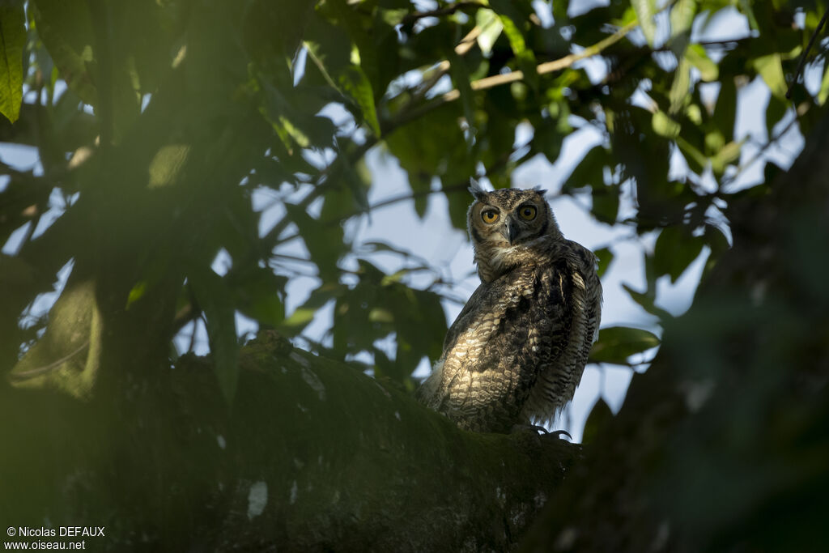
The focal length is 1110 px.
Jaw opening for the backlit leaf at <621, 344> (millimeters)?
66 mm
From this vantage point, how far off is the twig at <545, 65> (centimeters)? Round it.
219 cm
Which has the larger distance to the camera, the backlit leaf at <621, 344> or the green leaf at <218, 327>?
the backlit leaf
